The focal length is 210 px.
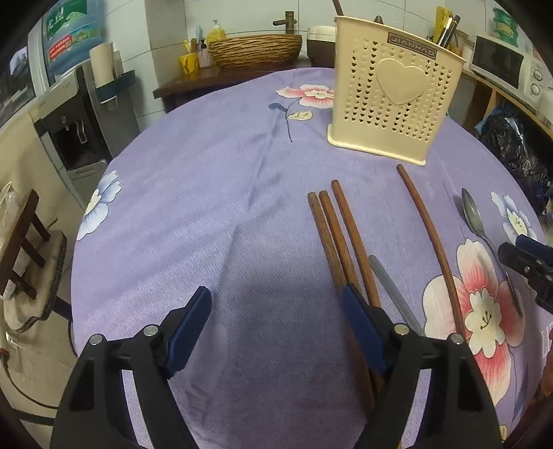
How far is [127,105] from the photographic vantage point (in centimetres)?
61.2

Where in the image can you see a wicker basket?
[255, 48]

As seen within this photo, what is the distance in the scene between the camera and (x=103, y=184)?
0.663ft

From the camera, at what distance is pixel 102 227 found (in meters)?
0.159

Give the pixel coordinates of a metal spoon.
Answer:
(478, 221)

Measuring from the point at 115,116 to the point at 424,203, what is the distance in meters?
0.974

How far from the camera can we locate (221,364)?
10.0cm

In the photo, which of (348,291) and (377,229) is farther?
(377,229)

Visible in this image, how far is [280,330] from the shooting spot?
0.112 m

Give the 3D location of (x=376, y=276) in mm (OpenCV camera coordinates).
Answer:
(68, 30, 132)

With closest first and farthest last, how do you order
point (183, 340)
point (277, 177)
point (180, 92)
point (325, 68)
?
point (183, 340), point (277, 177), point (325, 68), point (180, 92)

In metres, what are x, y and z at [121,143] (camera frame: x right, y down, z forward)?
(-0.646, -0.371, 0.650)

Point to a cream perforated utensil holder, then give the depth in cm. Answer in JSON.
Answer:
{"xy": [394, 103], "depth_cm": 16.3}

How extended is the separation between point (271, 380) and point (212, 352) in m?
0.037

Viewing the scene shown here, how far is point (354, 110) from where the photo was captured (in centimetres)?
18.6

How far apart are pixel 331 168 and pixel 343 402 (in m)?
0.196

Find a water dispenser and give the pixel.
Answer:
(72, 114)

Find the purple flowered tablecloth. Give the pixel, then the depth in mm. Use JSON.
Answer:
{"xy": [214, 193], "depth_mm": 179}

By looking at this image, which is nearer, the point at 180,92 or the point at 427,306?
the point at 427,306

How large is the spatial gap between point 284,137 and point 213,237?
15.3cm

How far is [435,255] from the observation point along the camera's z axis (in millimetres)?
138

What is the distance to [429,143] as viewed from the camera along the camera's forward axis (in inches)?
7.31

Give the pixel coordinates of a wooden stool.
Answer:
(24, 249)
